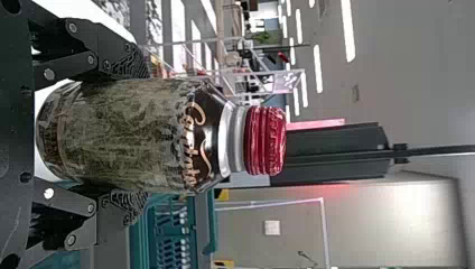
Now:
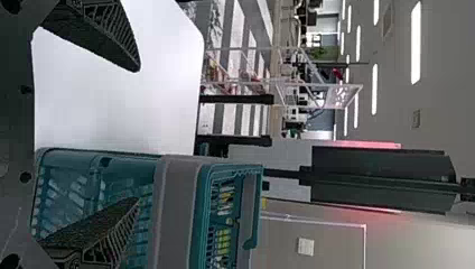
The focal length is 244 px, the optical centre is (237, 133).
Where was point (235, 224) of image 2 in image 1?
[192, 232]
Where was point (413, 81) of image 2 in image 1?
[349, 59]
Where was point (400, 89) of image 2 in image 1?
[339, 67]
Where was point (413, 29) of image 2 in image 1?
[345, 10]
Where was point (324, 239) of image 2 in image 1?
[288, 217]
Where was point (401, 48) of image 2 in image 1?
[336, 29]
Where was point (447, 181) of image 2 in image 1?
[382, 148]
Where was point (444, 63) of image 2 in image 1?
[372, 40]
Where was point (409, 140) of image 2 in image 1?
[352, 114]
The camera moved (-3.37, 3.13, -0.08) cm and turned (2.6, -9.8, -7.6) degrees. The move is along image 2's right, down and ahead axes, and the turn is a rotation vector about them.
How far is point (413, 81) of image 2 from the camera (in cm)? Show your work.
In image 1: (349, 59)
Lens distortion: small
Corrected for the turn = (349, 59) rotated by (-2.6, 9.8, 7.6) degrees = (412, 84)
Shift in y = 84 − 81 = 3 px, too small to triangulate
Estimated depth ≈ 374.1 cm
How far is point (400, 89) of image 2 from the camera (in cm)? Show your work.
In image 1: (339, 67)
Lens distortion: small
Corrected for the turn = (339, 67) rotated by (-2.6, 9.8, 7.6) degrees = (399, 91)
Shift in y = 91 − 89 = 2 px, too small to triangulate
Estimated depth ≈ 420.0 cm
